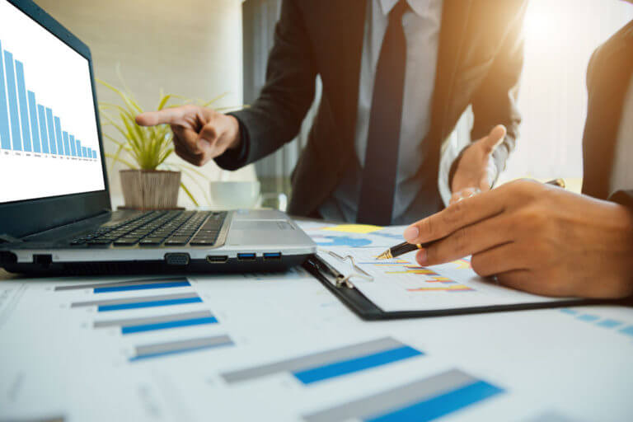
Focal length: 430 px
The distance from the camera to the laptop keyboard is 373 mm.
From the viewpoint of this photo, the paper with bar graph at (423,283) is 310 mm away.
The paper with bar graph at (423,283) and the laptop keyboard at (159,229) sit about 225 mm from each other.
